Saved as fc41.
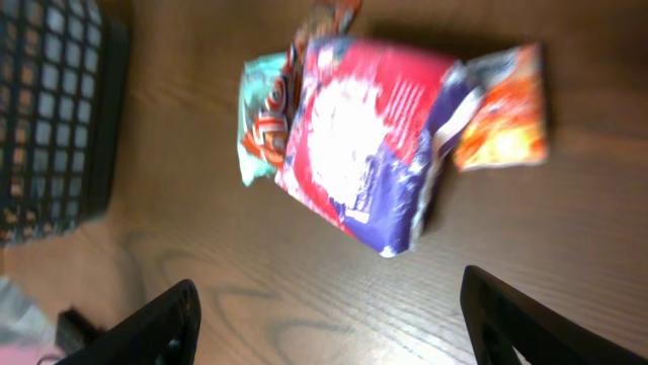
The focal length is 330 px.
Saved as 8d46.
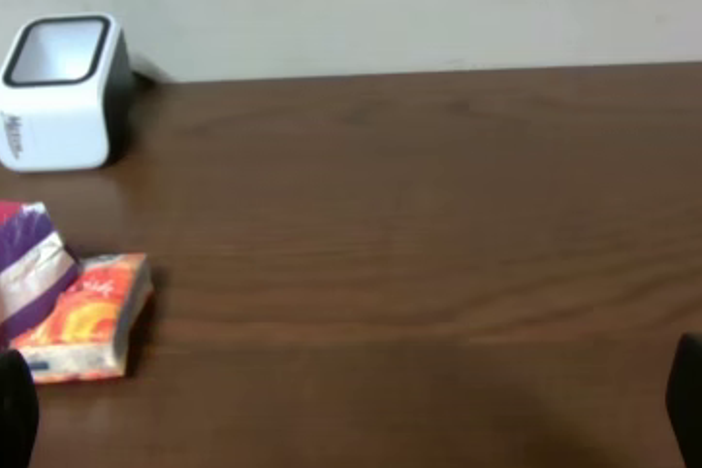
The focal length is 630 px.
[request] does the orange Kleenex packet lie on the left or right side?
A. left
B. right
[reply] A
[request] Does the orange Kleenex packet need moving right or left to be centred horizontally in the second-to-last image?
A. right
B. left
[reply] B
